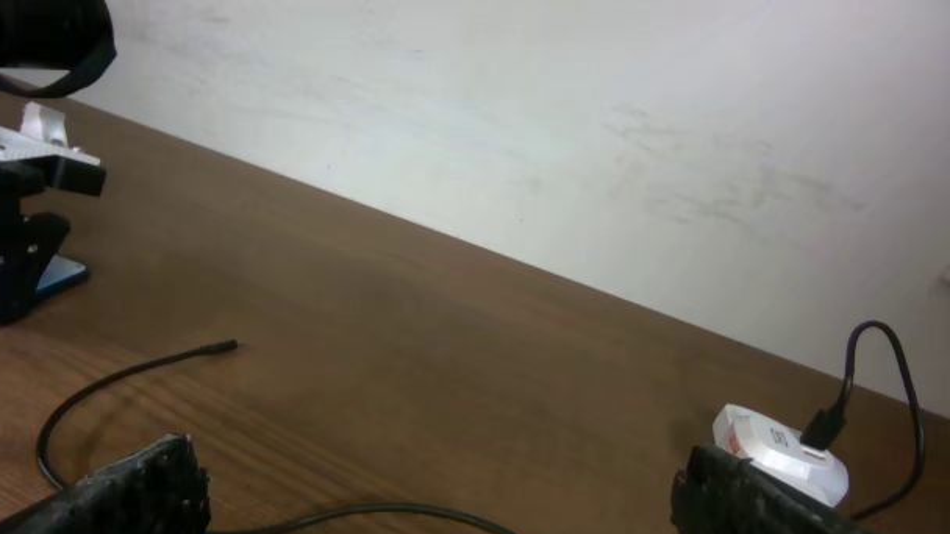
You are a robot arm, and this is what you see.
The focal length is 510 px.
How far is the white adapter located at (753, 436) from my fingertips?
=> Roughly 12.7 in
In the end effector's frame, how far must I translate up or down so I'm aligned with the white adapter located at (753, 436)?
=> Down 6.4 in
